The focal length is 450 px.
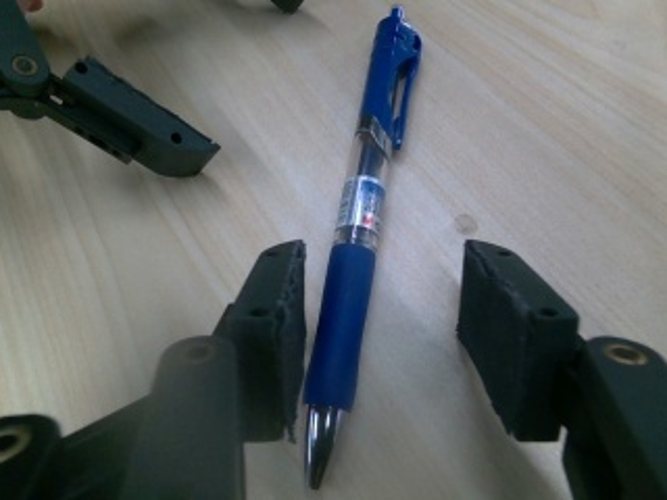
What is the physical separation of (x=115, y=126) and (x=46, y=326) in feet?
0.19

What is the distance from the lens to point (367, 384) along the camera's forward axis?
4.22 inches

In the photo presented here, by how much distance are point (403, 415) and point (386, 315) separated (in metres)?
0.02

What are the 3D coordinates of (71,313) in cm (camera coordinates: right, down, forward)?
(-7.3, 1.8, 12.8)

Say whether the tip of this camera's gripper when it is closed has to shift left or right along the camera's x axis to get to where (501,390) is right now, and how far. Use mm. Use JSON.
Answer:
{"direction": "right", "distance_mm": 17}

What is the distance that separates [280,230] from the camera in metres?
0.13

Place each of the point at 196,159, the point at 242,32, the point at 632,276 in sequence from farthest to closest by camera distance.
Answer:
1. the point at 242,32
2. the point at 196,159
3. the point at 632,276

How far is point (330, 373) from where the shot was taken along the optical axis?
9.9 cm

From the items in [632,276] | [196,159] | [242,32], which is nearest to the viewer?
[632,276]

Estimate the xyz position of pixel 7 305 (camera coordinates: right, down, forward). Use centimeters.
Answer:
(-9.4, 1.6, 13.3)

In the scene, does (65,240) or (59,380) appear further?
(65,240)

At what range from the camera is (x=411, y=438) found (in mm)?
100

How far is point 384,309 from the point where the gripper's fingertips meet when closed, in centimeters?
0.9

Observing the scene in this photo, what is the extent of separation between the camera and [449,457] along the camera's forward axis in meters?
0.10

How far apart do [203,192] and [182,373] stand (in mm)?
87

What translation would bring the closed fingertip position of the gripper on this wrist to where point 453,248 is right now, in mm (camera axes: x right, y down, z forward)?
(20, -7, 8)

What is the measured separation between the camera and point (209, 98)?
160mm

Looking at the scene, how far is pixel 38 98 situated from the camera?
4.47 inches

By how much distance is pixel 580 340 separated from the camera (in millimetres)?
69

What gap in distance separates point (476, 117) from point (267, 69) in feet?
0.25

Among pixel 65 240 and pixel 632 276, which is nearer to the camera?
pixel 632 276

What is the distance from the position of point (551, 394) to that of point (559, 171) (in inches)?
3.06

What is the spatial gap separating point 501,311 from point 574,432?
0.068 ft

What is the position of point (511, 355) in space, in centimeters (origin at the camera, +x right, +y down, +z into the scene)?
(2.9, 1.7, 7.2)

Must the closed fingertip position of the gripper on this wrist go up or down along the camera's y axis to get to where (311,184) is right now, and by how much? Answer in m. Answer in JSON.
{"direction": "up", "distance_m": 0.026}

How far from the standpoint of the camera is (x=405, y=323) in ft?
0.37

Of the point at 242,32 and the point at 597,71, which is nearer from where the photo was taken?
the point at 597,71
